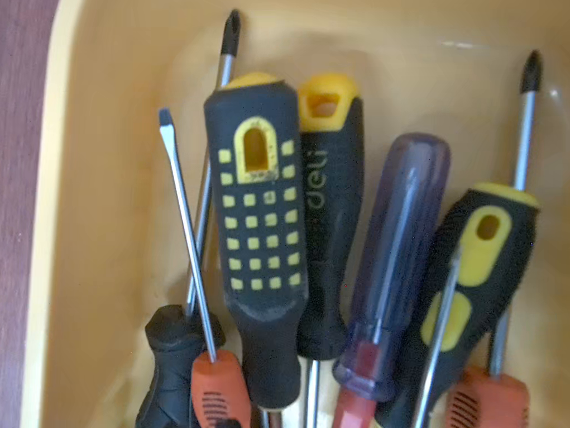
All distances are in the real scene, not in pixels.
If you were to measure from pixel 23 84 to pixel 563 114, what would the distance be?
0.196 meters

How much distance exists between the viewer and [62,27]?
77 mm

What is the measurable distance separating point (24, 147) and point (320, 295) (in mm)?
129

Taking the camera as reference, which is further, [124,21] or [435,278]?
[435,278]

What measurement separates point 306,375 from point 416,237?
0.060 m

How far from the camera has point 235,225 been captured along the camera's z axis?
97 mm

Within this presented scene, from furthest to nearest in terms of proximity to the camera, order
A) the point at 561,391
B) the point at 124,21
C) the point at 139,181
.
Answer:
the point at 561,391
the point at 139,181
the point at 124,21

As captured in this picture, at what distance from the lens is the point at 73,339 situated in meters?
0.091

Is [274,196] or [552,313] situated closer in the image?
[274,196]

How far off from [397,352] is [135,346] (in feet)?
0.300

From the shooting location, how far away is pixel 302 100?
0.123 meters

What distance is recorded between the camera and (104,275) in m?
0.103

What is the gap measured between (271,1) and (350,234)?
7.7 centimetres

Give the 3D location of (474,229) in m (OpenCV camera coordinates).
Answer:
(0.054, 0.005, 0.125)

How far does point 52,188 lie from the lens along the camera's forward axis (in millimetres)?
78

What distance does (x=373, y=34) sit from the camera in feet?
0.463

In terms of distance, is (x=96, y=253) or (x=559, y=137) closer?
(x=96, y=253)

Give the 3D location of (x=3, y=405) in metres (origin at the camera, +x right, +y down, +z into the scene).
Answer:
(-0.124, 0.080, 0.141)

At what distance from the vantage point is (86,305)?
0.095 metres

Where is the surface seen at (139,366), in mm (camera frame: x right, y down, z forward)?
(-56, 55, 134)

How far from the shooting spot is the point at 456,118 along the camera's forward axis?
14.6 centimetres

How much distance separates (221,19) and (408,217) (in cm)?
8.7

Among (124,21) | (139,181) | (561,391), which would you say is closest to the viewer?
(124,21)
